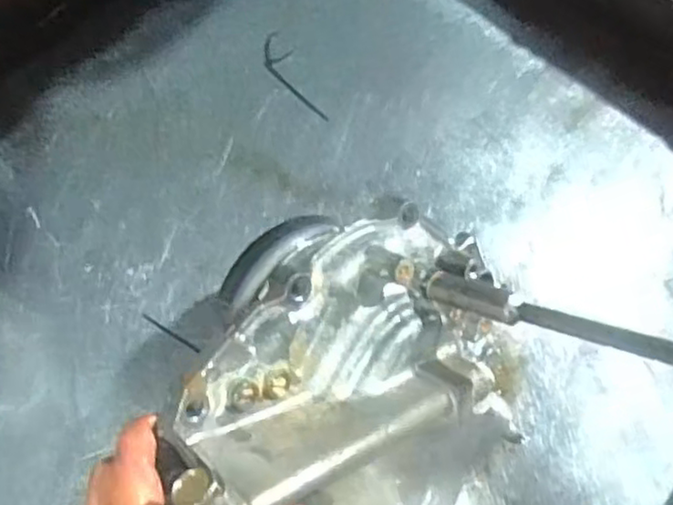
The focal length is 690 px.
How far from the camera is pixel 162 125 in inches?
23.52

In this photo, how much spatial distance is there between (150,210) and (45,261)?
9.0 centimetres

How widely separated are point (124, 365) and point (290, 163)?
0.21 metres

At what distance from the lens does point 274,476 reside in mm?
312

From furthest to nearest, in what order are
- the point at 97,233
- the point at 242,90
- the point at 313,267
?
the point at 242,90 > the point at 97,233 > the point at 313,267

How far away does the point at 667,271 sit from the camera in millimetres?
549

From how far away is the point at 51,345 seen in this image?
52.7 centimetres

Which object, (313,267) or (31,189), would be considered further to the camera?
(31,189)

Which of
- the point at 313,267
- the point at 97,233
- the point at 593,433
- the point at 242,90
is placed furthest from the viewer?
the point at 242,90

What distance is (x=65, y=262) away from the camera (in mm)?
542

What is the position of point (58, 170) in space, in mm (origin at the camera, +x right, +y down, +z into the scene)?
(-231, -69, 575)

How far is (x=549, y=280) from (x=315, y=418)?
0.28 metres

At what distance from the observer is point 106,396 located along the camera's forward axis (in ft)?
1.69

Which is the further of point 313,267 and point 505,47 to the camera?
point 505,47

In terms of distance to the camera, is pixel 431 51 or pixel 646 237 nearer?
pixel 646 237

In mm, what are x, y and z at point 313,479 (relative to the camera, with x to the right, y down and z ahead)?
(-11, 103, 315)

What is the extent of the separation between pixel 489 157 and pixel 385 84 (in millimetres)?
115

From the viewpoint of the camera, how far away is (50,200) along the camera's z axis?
56.4 cm

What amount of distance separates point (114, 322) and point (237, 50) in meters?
0.27

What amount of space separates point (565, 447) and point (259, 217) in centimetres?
29.2

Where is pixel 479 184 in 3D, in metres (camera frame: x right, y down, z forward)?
(0.119, -0.057, 0.574)

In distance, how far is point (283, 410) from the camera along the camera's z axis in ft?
1.16

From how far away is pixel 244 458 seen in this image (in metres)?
0.32
